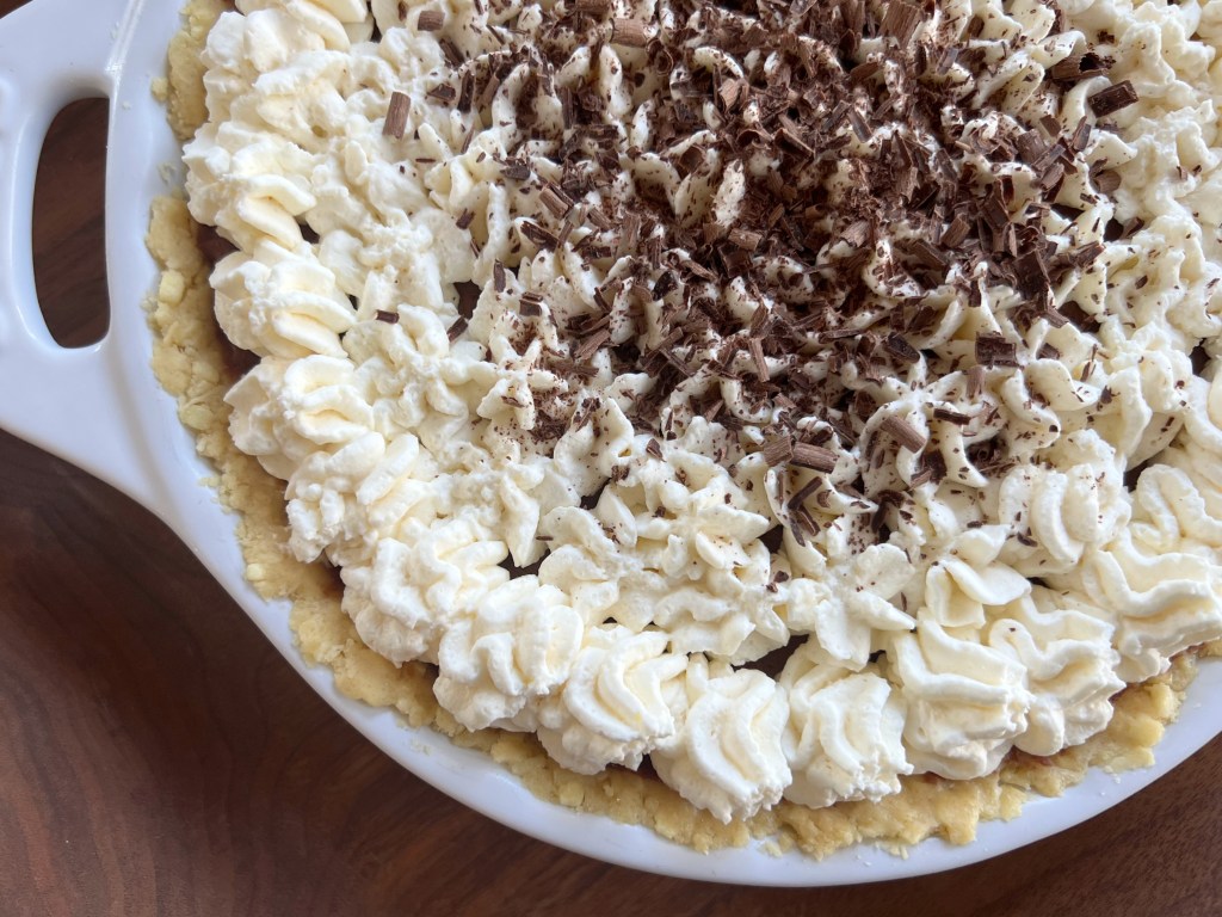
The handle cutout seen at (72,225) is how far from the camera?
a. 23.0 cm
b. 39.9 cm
a. 23.0 cm
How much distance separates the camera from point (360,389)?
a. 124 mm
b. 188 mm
b. 188 mm
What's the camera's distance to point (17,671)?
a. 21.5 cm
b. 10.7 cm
a. 21.5 cm
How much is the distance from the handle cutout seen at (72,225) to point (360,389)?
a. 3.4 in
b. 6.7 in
a. 3.4 in
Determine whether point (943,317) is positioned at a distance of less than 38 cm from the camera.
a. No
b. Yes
b. Yes
